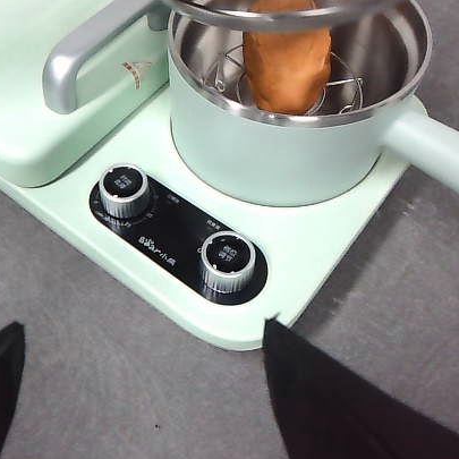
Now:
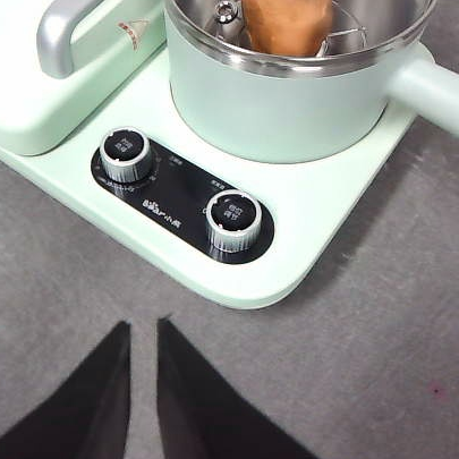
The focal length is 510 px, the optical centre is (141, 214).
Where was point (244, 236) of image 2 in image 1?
[237, 277]
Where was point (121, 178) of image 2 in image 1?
[119, 214]
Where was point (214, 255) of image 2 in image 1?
[207, 295]
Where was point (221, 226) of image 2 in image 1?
[215, 266]
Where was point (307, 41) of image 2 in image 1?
[306, 90]
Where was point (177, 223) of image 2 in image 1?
[172, 261]
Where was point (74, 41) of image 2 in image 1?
[79, 78]
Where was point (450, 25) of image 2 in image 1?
[443, 78]
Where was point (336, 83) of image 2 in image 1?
[332, 133]
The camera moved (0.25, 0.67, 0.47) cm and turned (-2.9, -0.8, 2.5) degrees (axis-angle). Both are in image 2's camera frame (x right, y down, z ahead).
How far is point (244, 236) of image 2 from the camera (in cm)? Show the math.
Same point in image 1: (237, 277)
Lens distortion: small
Without the rotation = (237, 277) rotated by (2.9, 0.8, -2.5) degrees = (246, 247)
Disparity in y = 247 - 236 = 11 px
Pixels from centre = 247 - 214 = 33 px
Depth = (focal length * move down - pixels from centre * move ahead) / disparity = (510 * 0.67 - 33 * 0.47) / 11 = (341.7 - 15.51) / 11 = 326.19 / 11 = 29.7 cm
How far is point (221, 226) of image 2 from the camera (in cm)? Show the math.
Same point in image 1: (215, 266)
Lens distortion: small
Without the rotation = (215, 266) rotated by (2.9, 0.8, -2.5) degrees = (224, 237)
Disparity in y = 237 - 226 = 11 px
Pixels from centre = 237 - 214 = 23 px
Depth = (focal length * move down - pixels from centre * move ahead) / disparity = (510 * 0.67 - 23 * 0.47) / 11 = (341.7 - 10.81) / 11 = 330.89 / 11 = 30.1 cm
